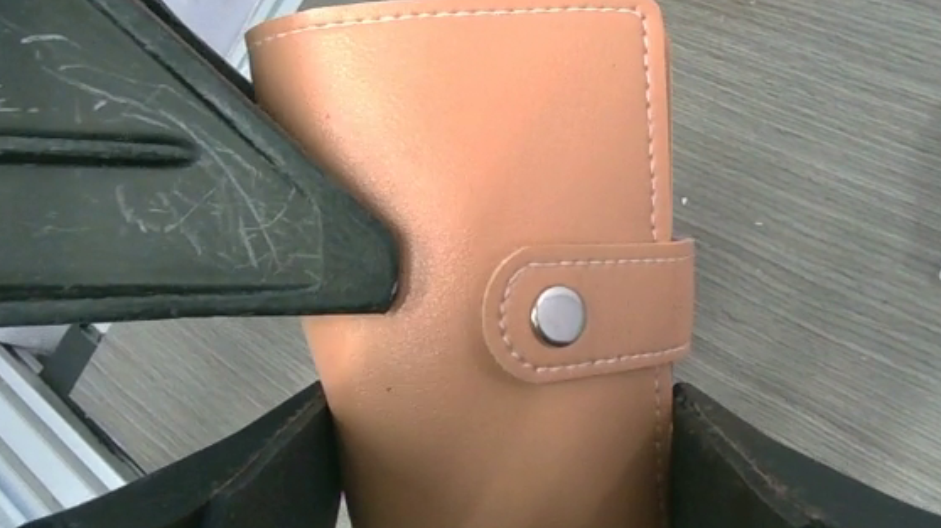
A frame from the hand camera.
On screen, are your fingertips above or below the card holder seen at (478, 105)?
Below.
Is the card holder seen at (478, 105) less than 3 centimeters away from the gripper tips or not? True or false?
False.
